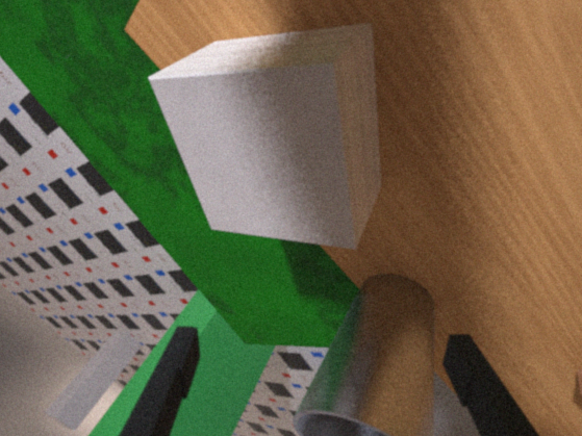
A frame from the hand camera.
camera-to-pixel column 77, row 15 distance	22.4cm
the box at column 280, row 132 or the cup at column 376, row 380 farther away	the cup
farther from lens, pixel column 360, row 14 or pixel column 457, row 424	pixel column 457, row 424
